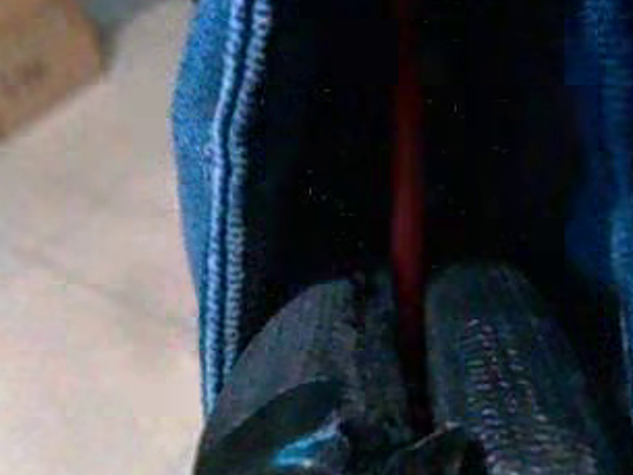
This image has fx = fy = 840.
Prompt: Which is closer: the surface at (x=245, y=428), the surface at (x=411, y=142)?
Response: surface at (x=245, y=428)

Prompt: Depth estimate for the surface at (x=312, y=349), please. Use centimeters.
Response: 7.2

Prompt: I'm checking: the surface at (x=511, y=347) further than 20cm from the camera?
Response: nope

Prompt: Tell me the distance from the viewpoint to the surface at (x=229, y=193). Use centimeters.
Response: 8.4

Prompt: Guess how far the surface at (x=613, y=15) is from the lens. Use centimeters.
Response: 7.6

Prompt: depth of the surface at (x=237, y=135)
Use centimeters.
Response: 8.1

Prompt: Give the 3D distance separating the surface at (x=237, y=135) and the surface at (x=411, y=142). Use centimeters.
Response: 2.1

